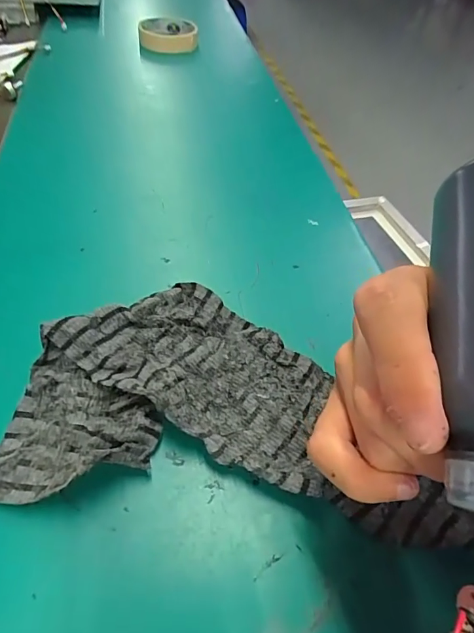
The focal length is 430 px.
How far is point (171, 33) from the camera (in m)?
0.604
